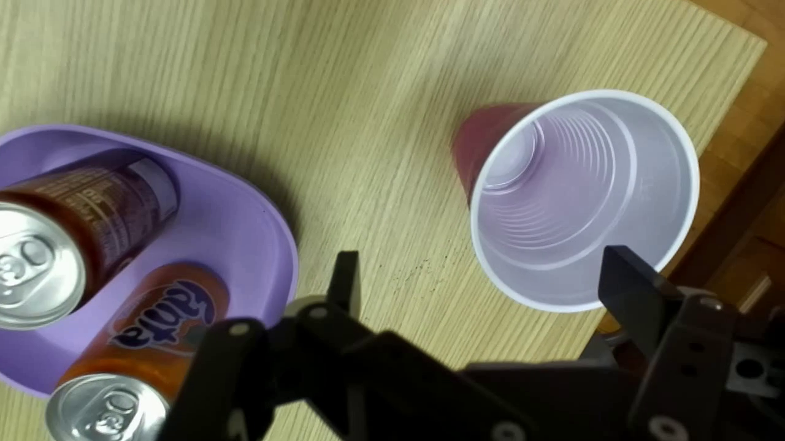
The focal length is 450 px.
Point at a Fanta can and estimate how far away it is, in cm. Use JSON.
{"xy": [146, 342], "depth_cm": 21.5}
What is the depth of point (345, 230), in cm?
29.9
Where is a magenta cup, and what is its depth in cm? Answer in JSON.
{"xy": [576, 202], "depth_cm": 23.6}
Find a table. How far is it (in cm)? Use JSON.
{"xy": [380, 184], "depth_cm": 29.1}
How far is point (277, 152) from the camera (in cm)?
27.8
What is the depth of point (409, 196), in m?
0.296
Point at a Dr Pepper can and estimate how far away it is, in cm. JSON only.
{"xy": [92, 227], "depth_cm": 18.5}
